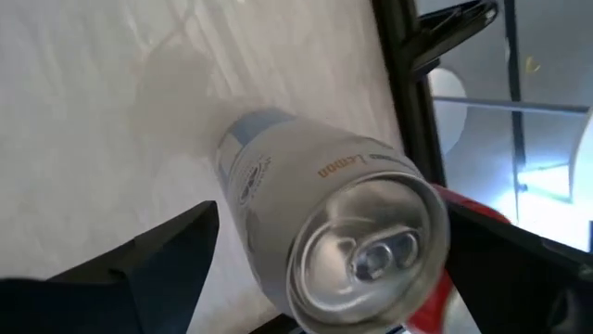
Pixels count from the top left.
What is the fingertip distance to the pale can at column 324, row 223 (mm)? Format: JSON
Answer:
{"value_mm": 29}
